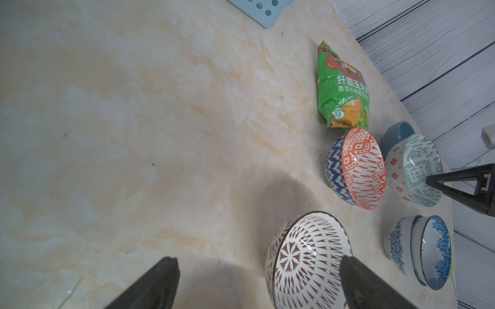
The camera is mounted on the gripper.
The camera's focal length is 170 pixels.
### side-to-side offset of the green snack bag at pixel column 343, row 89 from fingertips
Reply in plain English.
Laterally, the green snack bag at pixel column 343, row 89 lies away from the gripper tips by 5.9in right.

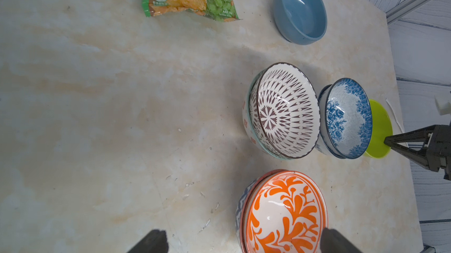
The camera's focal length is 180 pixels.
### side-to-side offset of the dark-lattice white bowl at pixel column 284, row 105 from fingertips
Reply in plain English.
Laterally, the dark-lattice white bowl at pixel column 284, row 105 lies away from the gripper tips by 2.9in right.

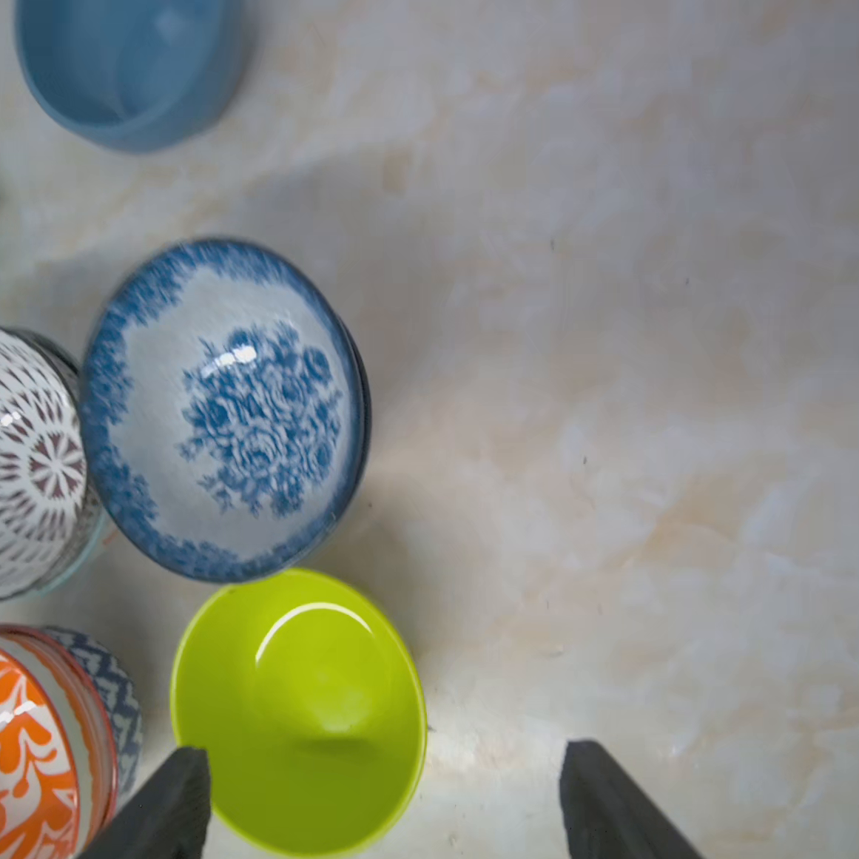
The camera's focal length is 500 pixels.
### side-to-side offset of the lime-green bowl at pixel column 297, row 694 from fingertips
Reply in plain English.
Laterally, the lime-green bowl at pixel column 297, row 694 lies away from the gripper tips by 1.6in left.

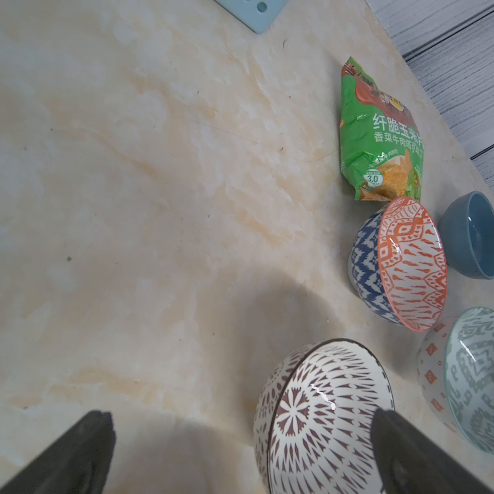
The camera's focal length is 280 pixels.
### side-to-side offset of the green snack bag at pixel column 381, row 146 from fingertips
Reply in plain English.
Laterally, the green snack bag at pixel column 381, row 146 lies away from the gripper tips by 5.9in right.

